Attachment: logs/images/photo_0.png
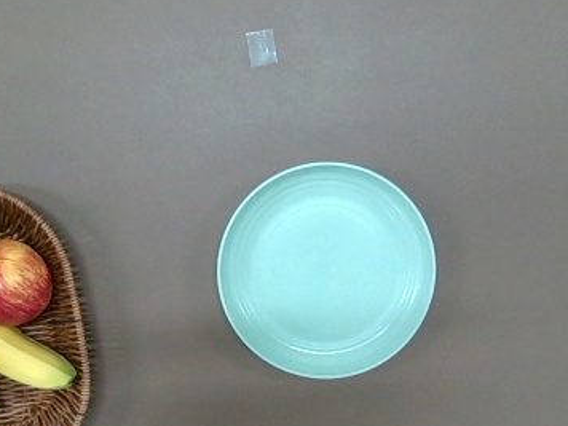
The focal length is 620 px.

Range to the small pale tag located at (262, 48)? 0.570 meters.
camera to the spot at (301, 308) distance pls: 0.577 meters.
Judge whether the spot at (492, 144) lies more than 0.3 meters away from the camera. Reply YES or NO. YES.
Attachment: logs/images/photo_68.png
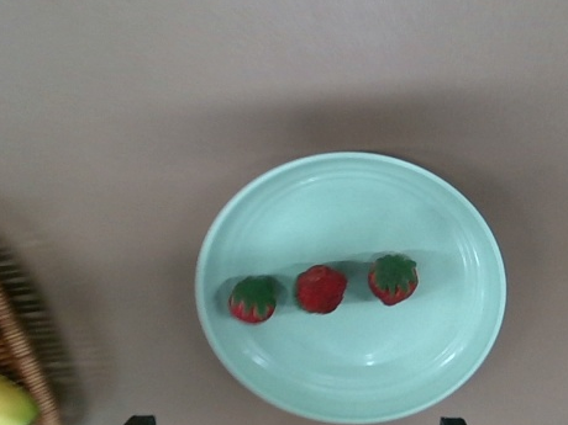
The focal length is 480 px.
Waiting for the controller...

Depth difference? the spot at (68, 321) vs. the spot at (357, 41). 0.093 meters.
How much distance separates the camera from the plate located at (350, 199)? 0.297 meters.
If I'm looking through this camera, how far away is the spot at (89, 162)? 0.320 meters.
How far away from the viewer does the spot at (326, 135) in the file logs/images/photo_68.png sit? 0.292 meters.
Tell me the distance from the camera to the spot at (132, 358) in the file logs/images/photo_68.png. 0.368 meters.
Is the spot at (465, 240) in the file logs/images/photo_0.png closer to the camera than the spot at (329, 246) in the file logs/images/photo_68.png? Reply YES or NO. NO.
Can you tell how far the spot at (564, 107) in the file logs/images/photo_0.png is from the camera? 0.576 meters.
